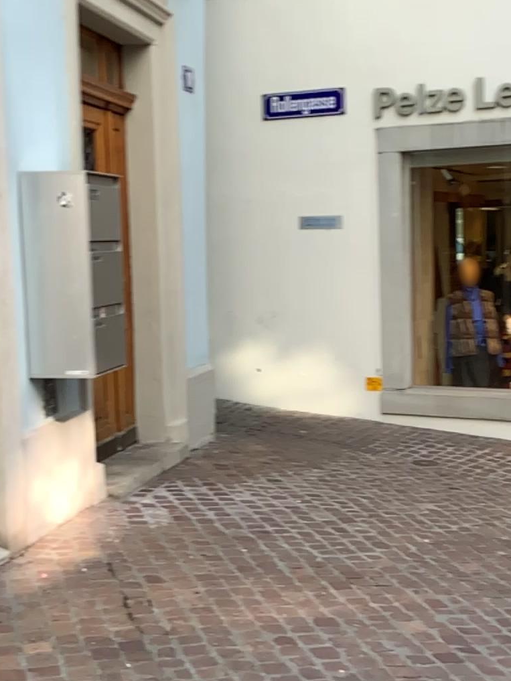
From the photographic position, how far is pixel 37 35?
5028mm

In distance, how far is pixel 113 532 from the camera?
16.3ft

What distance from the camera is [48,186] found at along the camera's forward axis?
4813mm

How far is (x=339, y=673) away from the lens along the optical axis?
11.5ft

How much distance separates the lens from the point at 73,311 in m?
4.89

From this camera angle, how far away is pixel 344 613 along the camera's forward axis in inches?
161

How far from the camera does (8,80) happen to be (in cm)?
469

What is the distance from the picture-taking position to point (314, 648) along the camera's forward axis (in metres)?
3.70
